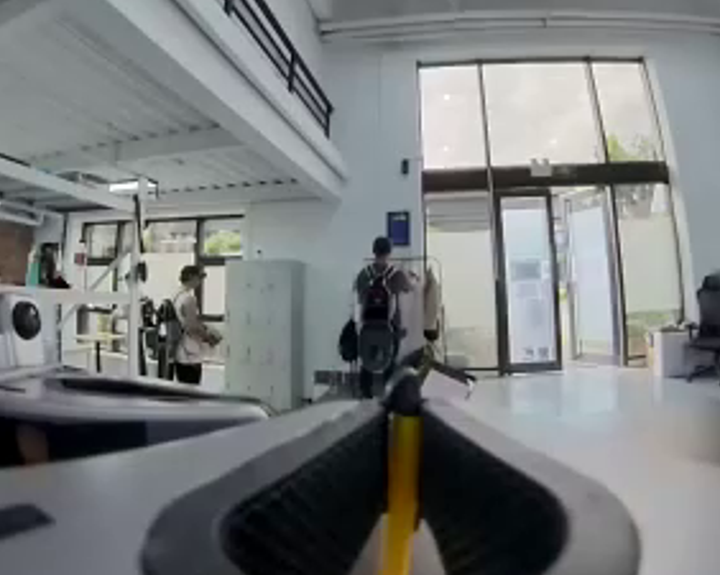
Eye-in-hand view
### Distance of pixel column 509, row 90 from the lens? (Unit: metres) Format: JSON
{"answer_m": 4.35}

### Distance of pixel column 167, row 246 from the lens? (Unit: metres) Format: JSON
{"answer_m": 5.31}

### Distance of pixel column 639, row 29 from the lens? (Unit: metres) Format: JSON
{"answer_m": 3.63}

